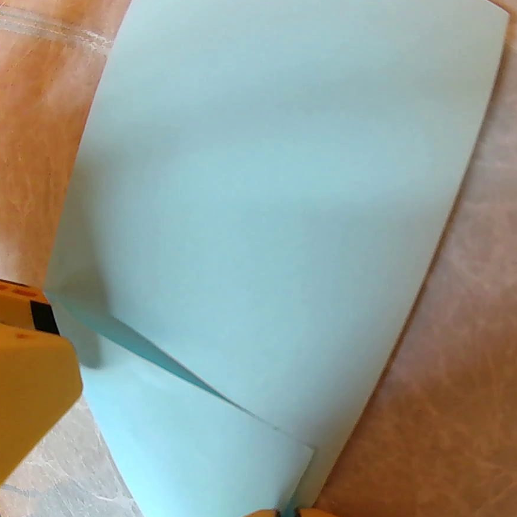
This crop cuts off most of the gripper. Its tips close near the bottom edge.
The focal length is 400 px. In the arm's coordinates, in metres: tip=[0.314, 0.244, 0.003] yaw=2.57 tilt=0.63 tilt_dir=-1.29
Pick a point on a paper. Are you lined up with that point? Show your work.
Paper: at (275, 152)
Going straight down, the gripper lands at: (287, 510)
Error right in the picture: about -0.001 m
Error up in the picture: about 0.084 m
Picture right, in the arm's axes = (cos(yaw), sin(yaw)) = (cos(2.57), sin(2.57)) = (-0.841, 0.541)
Picture up, in the arm's axes = (-sin(yaw), cos(yaw)) = (-0.541, -0.841)
Move = error right * picture right + error up * picture up = -0.001 * (-0.841, 0.541) + 0.084 * (-0.541, -0.841) = (-0.045, -0.071) m
New position = tip + move = (0.314, 0.244) + (-0.045, -0.071) = (0.269, 0.173) m
Length of the move = sqrt((-0.045)^2 + (-0.071)^2) = 0.084 m
Lined up (within 0.02 m)? 0.084 >= 0.02, so no
